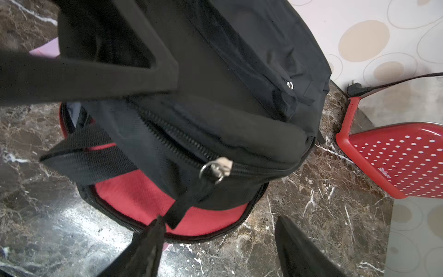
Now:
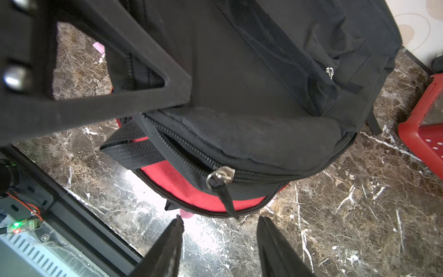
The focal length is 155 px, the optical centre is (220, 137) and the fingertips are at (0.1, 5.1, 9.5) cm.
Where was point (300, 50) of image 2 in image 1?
[266, 66]
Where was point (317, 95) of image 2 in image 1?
[281, 105]
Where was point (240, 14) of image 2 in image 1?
[212, 31]
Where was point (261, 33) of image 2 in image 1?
[231, 50]
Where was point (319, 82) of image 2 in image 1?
[283, 93]
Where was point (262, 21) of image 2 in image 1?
[232, 40]
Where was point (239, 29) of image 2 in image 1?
[211, 43]
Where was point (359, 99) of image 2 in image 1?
[312, 111]
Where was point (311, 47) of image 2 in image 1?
[273, 66]
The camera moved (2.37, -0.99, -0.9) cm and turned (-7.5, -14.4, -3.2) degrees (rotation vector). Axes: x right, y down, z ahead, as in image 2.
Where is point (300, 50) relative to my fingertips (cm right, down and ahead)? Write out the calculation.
Match in image 1: (266, 66)
Lens distortion: small
With the camera's turn undone = (266, 66) rotated by (7.5, 14.4, 3.2) degrees = (324, 33)
Parallax in x = 324 - 300 = 24 px
Pixels from centre = 324 - 220 = 104 px
Depth = (focal length * move right - pixels from centre * move ahead) / parallax = (155 * 2.37 - 104 * (-0.9)) / 24 = (367.35 - (-93.6)) / 24 = 460.95 / 24 = 19.2 cm
Right of the camera ~ 9.9 cm
Down from the camera ~ -10.0 cm
From the fingertips = (right, down, depth) - fingertips = (9.9, -10.0, 19.2) - (0.1, 5.1, 9.5) = (9.8, -15.1, 9.7) cm
Between the fingers? no
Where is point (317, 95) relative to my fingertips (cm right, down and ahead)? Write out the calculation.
Match in image 1: (281, 105)
Lens distortion: small
With the camera's turn undone = (281, 105) rotated by (7.5, 14.4, 3.2) degrees = (339, 82)
Parallax in x = 339 - 317 = 22 px
Pixels from centre = 339 - 220 = 119 px
Depth = (focal length * move right - pixels from centre * move ahead) / parallax = (155 * 2.37 - 119 * (-0.9)) / 22 = (367.35 - (-107.1)) / 22 = 474.45 / 22 = 21.6 cm
Right of the camera ~ 13.6 cm
Down from the camera ~ -5.5 cm
From the fingertips = (right, down, depth) - fingertips = (13.6, -5.5, 21.6) - (0.1, 5.1, 9.5) = (13.5, -10.6, 12.1) cm
Between the fingers? no
